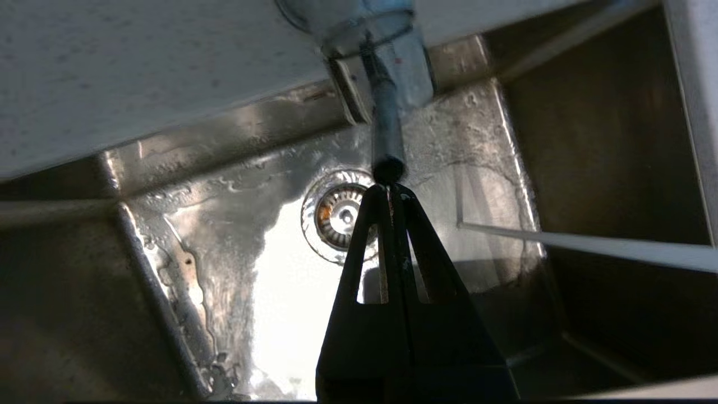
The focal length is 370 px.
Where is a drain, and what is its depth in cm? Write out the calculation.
Location: (330, 208)
Edges: (316, 252), (346, 170)
Size in pixels = sqrt((346 - 316)^2 + (252 - 170)^2) = 87 px
True size: about 10.5 cm
Distance = focal length * true size / size in pixels = 370 * 10.5 / 87 = 44.7 cm
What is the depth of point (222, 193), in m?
0.414
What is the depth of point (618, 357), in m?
0.417
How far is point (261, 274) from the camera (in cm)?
43.4
